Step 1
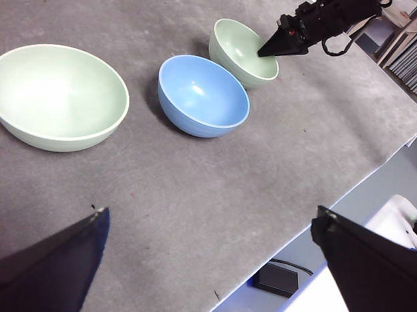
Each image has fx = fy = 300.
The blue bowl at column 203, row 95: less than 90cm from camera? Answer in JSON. {"value": true}
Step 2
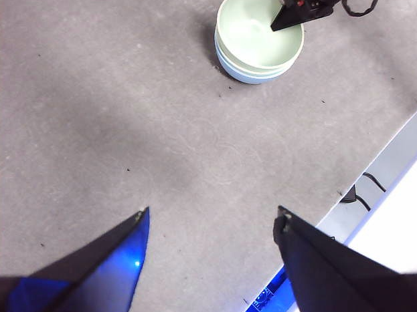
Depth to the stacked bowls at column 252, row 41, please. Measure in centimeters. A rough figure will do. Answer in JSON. {"value_cm": 51}
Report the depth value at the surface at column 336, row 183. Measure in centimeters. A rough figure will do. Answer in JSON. {"value_cm": 48}
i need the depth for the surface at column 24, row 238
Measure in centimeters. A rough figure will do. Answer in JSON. {"value_cm": 41}
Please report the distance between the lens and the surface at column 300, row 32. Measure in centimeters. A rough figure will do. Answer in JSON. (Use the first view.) {"value_cm": 51}
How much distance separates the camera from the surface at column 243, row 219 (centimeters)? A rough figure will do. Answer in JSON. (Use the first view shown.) {"value_cm": 39}
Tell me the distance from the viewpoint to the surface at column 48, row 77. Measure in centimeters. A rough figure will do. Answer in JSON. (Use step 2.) {"value_cm": 48}
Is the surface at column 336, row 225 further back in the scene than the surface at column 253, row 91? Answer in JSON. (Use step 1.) {"value": false}
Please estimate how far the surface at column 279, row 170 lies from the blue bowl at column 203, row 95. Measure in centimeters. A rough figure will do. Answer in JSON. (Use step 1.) {"value_cm": 17}
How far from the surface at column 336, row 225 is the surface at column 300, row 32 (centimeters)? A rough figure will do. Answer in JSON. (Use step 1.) {"value_cm": 47}
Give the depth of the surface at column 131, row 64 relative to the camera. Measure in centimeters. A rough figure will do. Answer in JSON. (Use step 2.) {"value_cm": 51}
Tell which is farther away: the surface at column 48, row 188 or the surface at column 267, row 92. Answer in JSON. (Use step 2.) {"value": "surface at column 267, row 92"}
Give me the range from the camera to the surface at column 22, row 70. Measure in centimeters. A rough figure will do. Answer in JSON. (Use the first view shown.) {"value_cm": 34}
